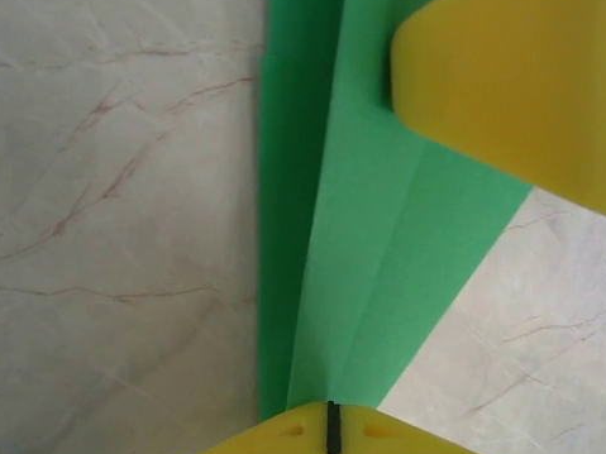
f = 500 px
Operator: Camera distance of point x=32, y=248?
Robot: 2.8 in
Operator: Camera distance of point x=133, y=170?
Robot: 3.0 in
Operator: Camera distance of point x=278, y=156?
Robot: 3.4 in
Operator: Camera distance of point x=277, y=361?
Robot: 3.7 in
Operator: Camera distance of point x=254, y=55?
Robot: 3.3 in
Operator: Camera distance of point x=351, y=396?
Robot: 4.2 in
